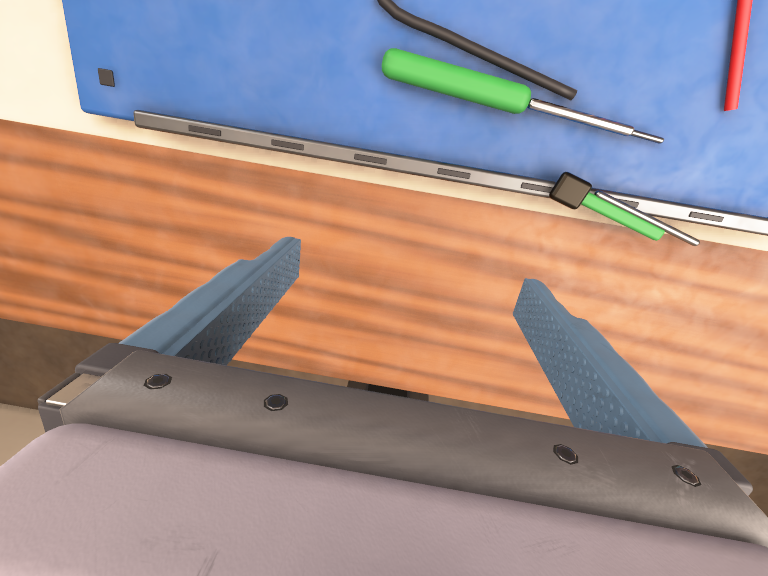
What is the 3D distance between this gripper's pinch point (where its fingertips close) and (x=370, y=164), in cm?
21.6

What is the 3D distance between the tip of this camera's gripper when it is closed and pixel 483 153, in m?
0.24

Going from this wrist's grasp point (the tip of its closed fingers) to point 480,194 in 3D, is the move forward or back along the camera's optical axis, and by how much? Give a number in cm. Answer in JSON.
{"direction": "forward", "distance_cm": 21.4}

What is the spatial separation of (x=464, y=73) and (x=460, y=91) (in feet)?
0.05

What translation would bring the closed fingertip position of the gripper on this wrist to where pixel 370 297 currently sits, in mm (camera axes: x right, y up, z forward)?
(-33, -19, 283)

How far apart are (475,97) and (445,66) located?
1.59 inches

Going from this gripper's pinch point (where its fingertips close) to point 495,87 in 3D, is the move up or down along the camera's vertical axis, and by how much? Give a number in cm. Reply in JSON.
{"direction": "up", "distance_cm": 18.5}

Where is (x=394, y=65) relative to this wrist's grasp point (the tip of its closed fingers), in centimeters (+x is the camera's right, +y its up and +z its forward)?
(-0.5, 20.6, 13.1)

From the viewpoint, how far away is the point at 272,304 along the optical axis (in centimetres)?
17.2

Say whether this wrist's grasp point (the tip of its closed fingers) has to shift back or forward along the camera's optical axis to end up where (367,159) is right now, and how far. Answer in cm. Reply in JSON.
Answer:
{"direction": "forward", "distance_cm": 16.9}

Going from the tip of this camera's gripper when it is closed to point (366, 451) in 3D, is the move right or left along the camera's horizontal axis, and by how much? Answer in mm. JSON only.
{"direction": "left", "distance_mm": 18}

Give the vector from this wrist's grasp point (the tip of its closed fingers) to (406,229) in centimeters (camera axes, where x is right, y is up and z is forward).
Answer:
(1.4, 6.8, 24.1)

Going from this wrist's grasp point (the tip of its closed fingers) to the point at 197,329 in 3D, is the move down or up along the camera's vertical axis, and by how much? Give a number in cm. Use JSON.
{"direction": "down", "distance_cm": 1.9}

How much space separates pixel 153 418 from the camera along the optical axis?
63 mm

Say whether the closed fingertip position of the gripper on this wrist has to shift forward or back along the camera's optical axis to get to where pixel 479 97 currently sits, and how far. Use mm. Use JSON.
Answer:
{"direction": "forward", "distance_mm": 137}

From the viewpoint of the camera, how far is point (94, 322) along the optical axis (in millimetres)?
545

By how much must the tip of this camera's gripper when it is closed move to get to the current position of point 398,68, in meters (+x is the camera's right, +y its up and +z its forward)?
(-0.001, 0.204, 0.132)

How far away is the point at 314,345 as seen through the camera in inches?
20.86

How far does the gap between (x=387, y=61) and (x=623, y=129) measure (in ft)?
0.80

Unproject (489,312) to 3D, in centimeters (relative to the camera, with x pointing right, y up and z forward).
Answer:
(14.4, -3.4, 48.6)
